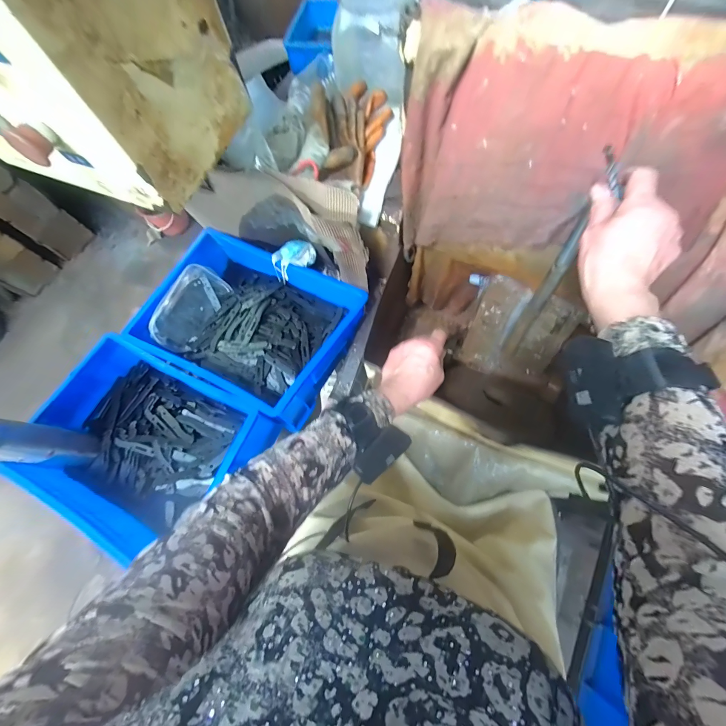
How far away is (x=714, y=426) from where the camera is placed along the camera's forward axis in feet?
0.719

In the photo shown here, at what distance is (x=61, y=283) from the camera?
168.6 cm

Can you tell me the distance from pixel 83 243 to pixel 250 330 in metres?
1.698

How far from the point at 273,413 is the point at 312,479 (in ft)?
0.816

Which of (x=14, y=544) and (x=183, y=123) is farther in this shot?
(x=14, y=544)

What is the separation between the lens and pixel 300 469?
0.319 metres

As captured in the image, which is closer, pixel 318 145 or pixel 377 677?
pixel 377 677

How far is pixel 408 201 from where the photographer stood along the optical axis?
52.6 centimetres

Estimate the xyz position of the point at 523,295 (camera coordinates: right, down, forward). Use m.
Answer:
(0.257, -0.108, 0.512)

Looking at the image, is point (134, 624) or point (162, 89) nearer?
point (134, 624)

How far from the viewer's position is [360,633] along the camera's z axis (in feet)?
0.664

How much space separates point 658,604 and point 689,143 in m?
0.432

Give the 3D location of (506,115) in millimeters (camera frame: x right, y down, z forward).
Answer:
(171, -295, 382)

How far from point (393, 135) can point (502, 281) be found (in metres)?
0.328

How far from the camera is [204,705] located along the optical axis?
15.9cm

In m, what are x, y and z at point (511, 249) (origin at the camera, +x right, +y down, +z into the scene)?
(0.214, -0.165, 0.463)

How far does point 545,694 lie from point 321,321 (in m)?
0.627

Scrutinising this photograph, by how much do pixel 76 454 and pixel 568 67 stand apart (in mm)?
966

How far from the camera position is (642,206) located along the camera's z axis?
0.294 metres

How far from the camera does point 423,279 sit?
620 millimetres

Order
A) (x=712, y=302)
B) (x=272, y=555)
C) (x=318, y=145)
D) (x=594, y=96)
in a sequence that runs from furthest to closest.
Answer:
(x=318, y=145)
(x=712, y=302)
(x=594, y=96)
(x=272, y=555)

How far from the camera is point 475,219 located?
1.474 feet

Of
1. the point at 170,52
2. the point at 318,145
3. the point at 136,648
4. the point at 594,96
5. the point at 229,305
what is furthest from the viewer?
the point at 229,305
